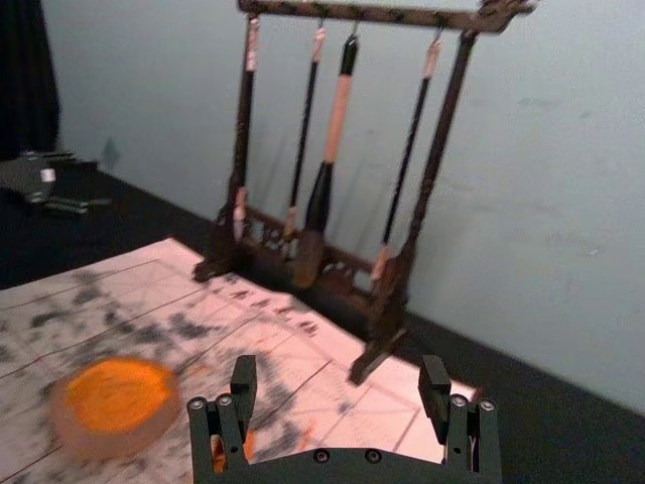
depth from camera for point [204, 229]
Around 67.2 centimetres
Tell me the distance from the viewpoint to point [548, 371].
Around 46.0 centimetres
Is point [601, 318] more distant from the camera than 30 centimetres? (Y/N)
Y
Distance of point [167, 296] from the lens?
Around 48.3 centimetres
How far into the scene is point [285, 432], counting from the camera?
Around 33.0 centimetres
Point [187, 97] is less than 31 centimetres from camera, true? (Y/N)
N
